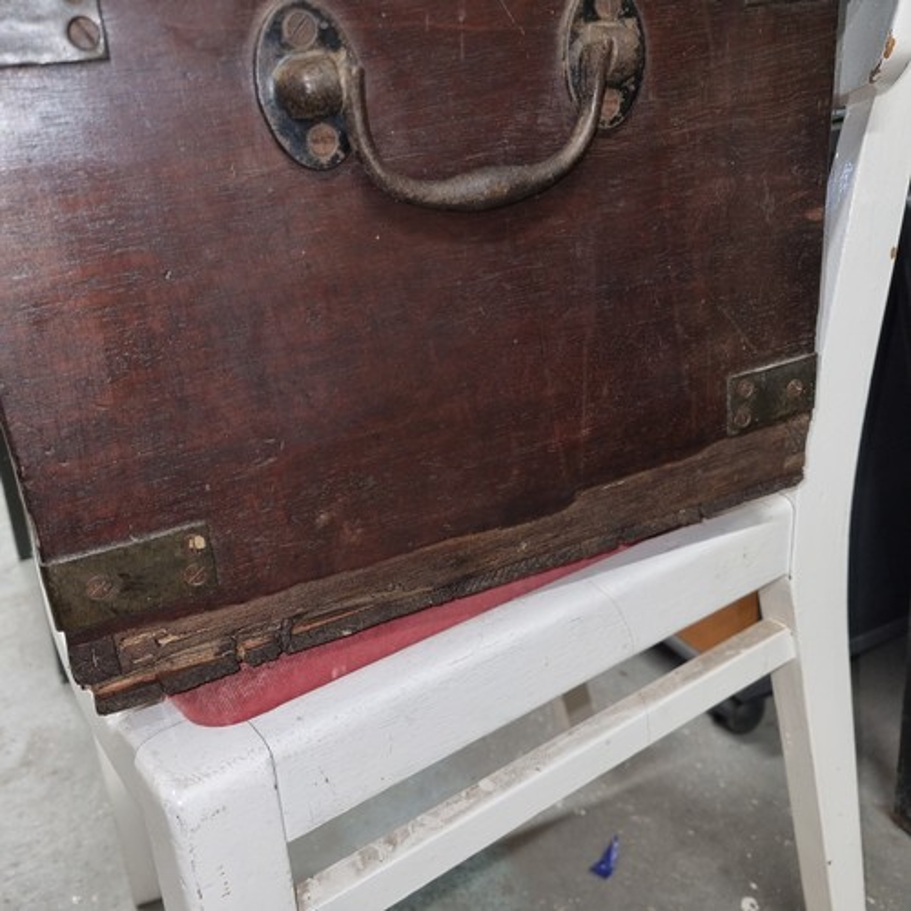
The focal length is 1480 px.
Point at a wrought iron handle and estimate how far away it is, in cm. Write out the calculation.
Pixel: (491, 175)
Endpoints: (370, 177), (596, 126)
Apparent size = sqrt((596 - 370)**2 + (177 - 126)**2) = 232 px
Real size ~ 9.9 cm
Distance from the camera = focal length * real size / apparent size = 1480 * 9.9 / 232 = 63.2 cm
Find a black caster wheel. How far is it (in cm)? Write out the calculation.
Pixel: (740, 715)
Endpoints: (713, 716), (764, 713)
Apparent size = sqrt((764 - 713)**2 + (716 - 713)**2) = 51 px
Real size ~ 4.5 cm
Distance from the camera = focal length * real size / apparent size = 1480 * 4.5 / 51 = 130.6 cm
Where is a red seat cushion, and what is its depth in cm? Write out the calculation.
Pixel: (339, 656)
Endpoints: (186, 715), (598, 558)
Apparent size = sqrt((598 - 186)**2 + (715 - 558)**2) = 441 px
Real size ~ 20.6 cm
Distance from the camera = focal length * real size / apparent size = 1480 * 20.6 / 441 = 69.1 cm
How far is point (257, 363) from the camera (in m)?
0.623
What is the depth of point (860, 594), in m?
1.262
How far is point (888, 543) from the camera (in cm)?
124.5
